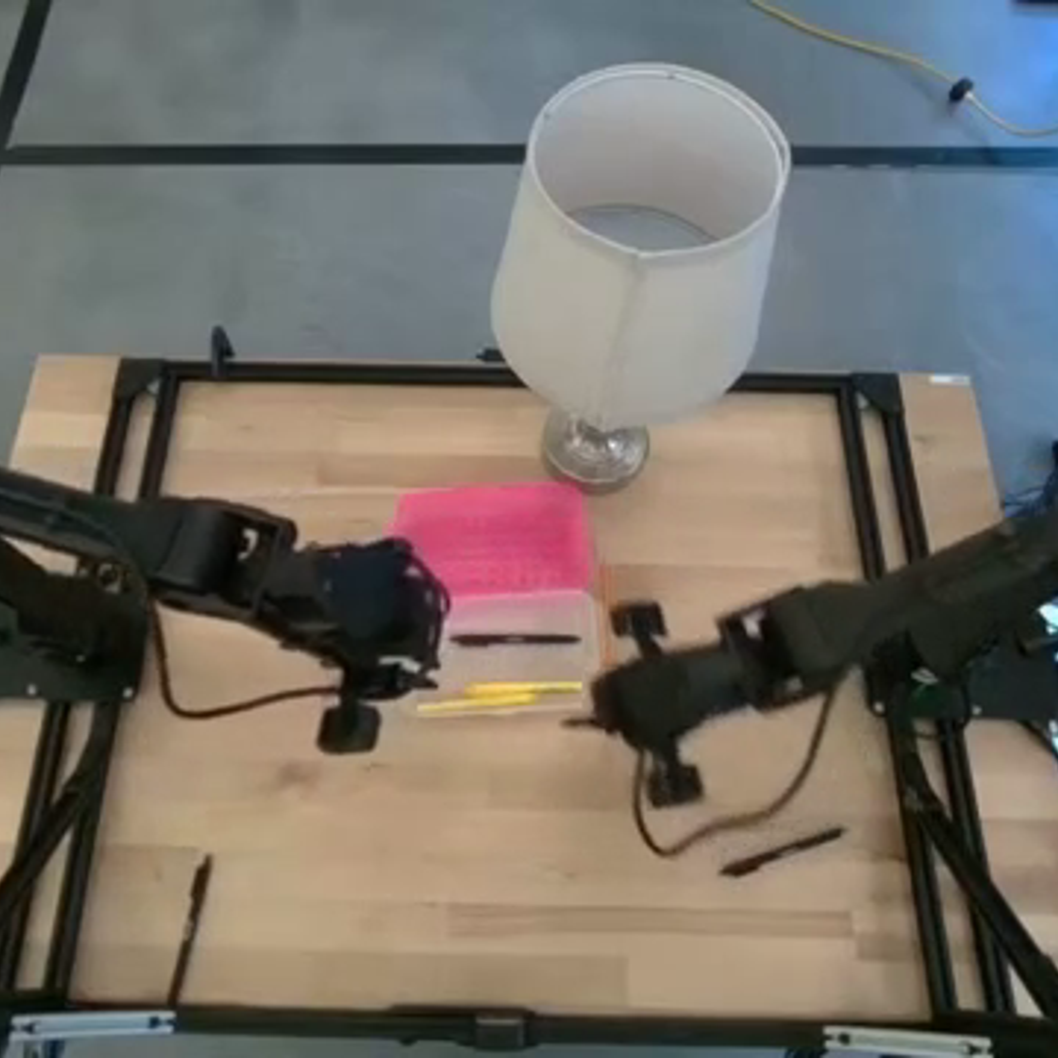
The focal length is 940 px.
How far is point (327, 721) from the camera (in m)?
0.733
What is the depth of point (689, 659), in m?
0.682
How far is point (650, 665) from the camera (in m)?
0.709
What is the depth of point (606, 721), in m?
0.775
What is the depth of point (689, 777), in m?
0.805
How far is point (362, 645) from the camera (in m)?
0.710
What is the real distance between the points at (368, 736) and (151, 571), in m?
0.202
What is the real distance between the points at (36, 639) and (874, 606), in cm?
75.0
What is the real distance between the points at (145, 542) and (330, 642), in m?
0.155
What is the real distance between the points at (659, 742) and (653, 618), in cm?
11.0
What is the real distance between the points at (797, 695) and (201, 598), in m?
0.437
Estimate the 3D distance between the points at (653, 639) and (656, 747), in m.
0.098
